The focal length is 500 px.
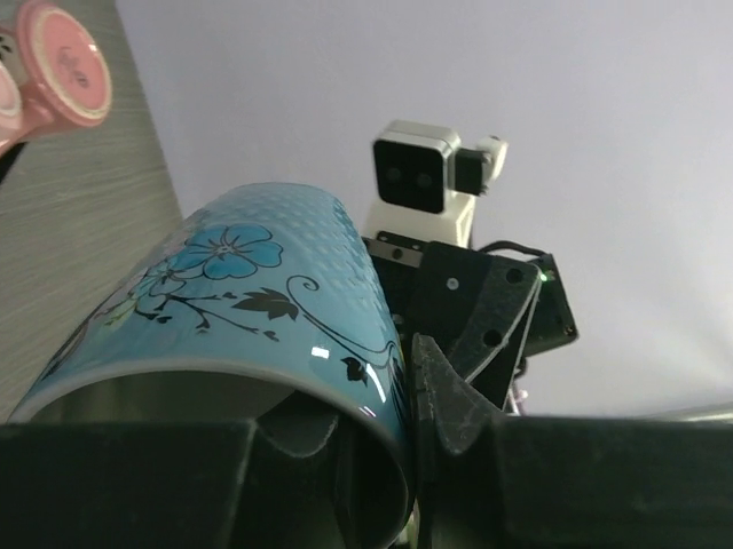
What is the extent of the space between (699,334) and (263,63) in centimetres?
83.8

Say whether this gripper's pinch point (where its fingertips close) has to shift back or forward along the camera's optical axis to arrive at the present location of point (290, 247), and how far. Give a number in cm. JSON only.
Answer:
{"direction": "back", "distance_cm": 3.8}

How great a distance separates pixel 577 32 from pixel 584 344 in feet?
1.632

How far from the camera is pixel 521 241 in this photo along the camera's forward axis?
31.04 inches

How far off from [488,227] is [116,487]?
0.788m

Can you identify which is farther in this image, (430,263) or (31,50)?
(31,50)

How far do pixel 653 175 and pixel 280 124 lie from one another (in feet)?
1.908

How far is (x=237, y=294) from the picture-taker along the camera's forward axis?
0.093 metres

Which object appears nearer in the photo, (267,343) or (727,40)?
(267,343)

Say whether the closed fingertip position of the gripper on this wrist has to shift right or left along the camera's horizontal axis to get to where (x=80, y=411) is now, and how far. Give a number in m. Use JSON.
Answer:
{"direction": "left", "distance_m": 0.067}

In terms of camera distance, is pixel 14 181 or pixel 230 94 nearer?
pixel 14 181

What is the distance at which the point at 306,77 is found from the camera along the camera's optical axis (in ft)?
2.416

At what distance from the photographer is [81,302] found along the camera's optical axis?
1.771 ft

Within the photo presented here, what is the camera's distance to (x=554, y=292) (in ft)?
1.000

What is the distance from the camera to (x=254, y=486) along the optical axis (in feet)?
0.131

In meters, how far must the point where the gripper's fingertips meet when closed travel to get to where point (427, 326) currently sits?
0.096

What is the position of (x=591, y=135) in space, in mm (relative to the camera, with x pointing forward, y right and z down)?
(732, 342, -211)

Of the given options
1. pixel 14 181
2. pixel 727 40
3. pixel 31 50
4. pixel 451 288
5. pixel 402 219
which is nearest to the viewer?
pixel 451 288

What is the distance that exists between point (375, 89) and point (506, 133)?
0.684 feet

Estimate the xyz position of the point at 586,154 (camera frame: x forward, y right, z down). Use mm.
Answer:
(740, 339, -184)

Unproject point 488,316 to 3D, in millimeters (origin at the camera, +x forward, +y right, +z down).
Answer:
(218, 55, 19)

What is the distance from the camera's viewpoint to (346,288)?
11.0 centimetres

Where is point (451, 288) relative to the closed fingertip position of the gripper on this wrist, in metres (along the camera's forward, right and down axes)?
(0.097, 0.037, -0.012)

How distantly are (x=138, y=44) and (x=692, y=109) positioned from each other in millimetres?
823

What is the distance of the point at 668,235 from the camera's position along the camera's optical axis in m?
0.768

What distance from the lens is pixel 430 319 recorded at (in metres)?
0.243

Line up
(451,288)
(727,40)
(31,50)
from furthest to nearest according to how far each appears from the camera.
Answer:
(727,40) → (31,50) → (451,288)
